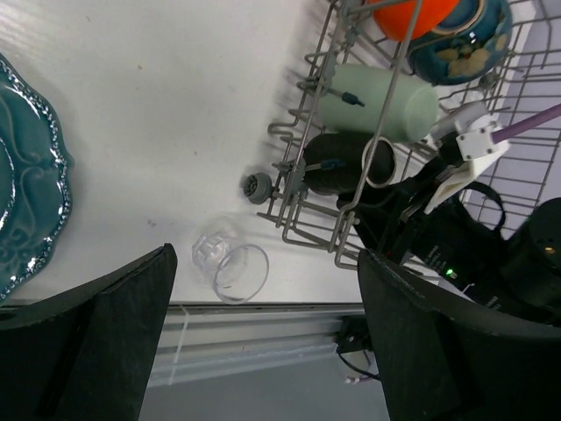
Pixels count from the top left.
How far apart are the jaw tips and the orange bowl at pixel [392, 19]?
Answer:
Approx. 32.6 cm
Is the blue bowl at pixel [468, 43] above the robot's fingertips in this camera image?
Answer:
Yes
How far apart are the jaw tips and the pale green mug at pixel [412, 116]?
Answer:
Approx. 22.9 cm
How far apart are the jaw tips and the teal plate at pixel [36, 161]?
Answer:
Approx. 19.9 cm
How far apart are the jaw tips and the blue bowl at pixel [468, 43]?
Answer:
Approx. 38.2 cm
